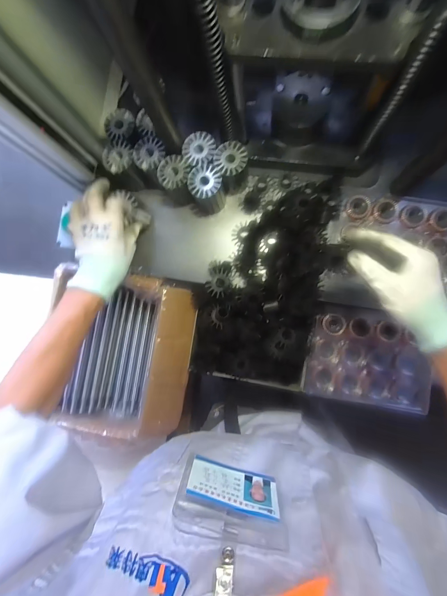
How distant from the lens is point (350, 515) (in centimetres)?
28.2

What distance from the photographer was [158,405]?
1.789 feet

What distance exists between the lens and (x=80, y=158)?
17.94 inches

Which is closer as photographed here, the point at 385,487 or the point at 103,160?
the point at 385,487

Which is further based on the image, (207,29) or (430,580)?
(207,29)

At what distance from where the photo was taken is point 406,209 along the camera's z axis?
19.77 inches

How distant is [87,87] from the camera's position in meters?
0.551

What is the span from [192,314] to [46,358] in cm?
26.3

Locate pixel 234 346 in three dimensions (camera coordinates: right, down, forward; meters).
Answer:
(0.019, 0.088, 0.549)

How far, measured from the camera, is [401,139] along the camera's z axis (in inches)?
21.18

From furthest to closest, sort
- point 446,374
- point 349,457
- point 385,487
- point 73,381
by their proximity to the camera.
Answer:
point 73,381 > point 349,457 > point 446,374 > point 385,487

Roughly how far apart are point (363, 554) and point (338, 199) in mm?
480

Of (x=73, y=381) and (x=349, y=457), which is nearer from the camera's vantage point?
(x=349, y=457)

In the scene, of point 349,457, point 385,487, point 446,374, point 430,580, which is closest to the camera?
point 430,580

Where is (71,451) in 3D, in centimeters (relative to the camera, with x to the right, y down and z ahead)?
(-15.5, 15.7, 31.4)

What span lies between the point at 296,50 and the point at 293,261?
261mm

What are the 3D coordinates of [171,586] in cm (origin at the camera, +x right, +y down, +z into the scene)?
(-3.8, 20.7, 22.0)

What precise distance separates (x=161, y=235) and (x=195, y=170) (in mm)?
136

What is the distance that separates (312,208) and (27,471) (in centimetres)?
50.1

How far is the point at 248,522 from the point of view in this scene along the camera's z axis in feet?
0.872

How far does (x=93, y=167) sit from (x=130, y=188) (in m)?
0.083

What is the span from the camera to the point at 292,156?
1.721ft

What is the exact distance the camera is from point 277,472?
1.130ft
